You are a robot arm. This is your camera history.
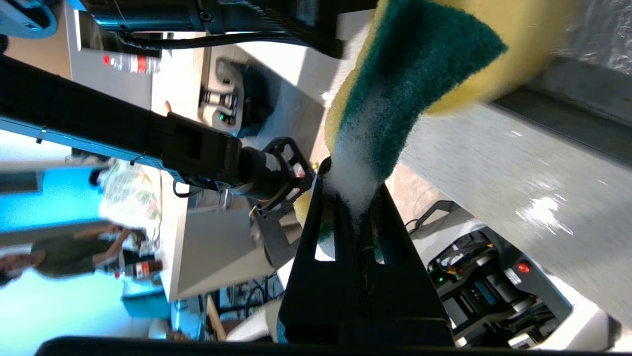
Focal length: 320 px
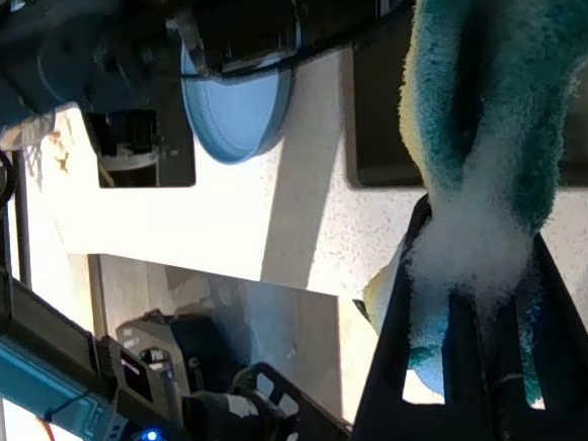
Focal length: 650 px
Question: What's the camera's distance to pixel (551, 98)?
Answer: approx. 0.3 feet

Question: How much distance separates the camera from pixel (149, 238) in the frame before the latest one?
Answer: approx. 5.1 feet

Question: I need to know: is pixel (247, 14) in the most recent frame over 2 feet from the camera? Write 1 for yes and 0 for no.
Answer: 0

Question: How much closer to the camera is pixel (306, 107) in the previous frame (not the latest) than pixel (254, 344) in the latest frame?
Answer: 1.4 feet

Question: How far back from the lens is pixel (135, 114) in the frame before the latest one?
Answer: approx. 1.3 feet

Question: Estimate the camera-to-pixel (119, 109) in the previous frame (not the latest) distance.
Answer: approx. 1.3 feet

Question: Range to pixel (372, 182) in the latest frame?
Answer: approx. 2.0 feet

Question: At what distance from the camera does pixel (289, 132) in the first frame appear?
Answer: approx. 7.0 feet

